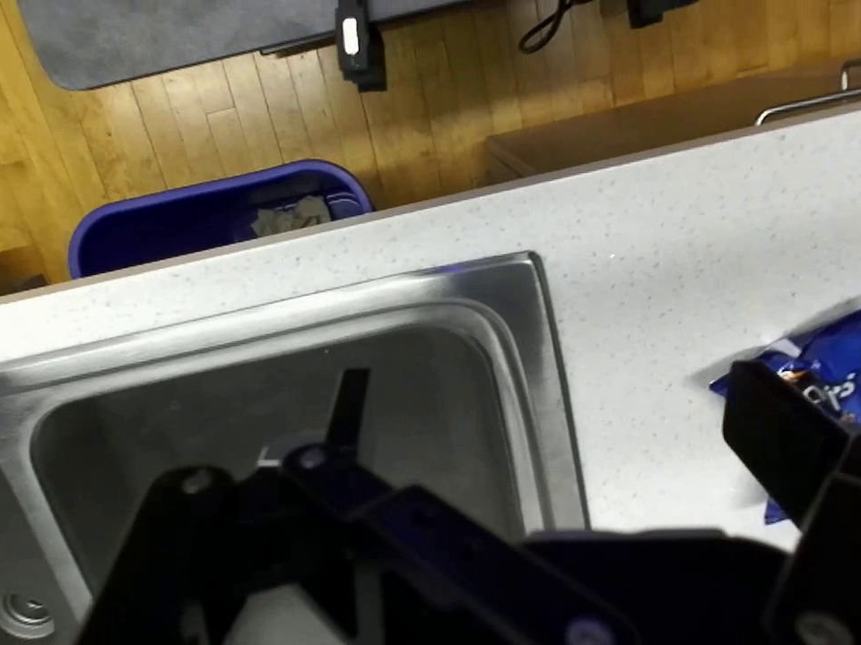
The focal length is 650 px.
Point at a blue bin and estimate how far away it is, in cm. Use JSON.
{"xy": [205, 192], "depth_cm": 81.8}
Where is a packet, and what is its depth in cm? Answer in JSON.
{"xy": [860, 345], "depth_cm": 43.4}
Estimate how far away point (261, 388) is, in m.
0.610
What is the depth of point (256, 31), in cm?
40.4
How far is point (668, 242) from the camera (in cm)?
44.8
